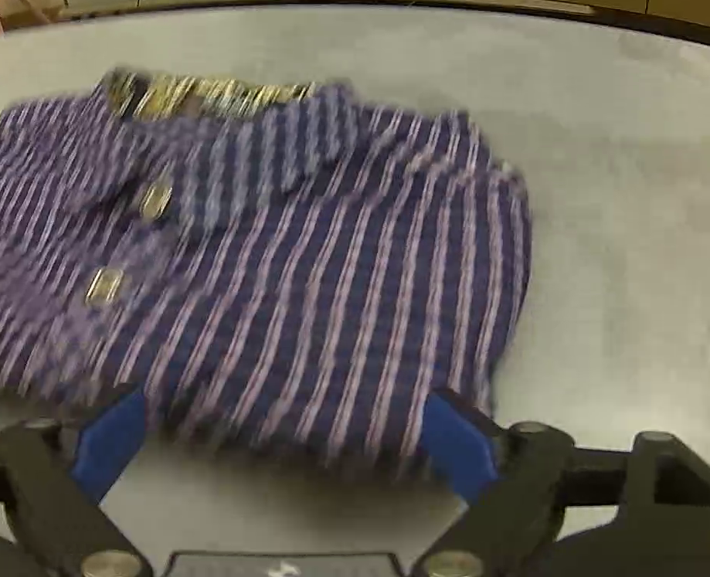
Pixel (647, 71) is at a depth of 0.44 m.
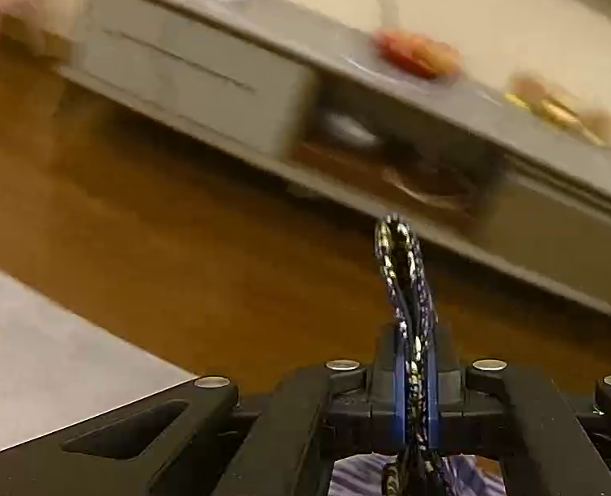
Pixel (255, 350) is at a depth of 1.24 m.
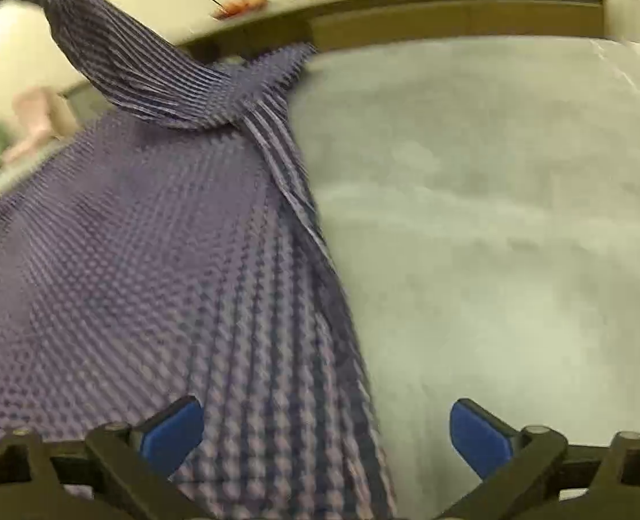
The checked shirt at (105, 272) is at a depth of 0.29 m.
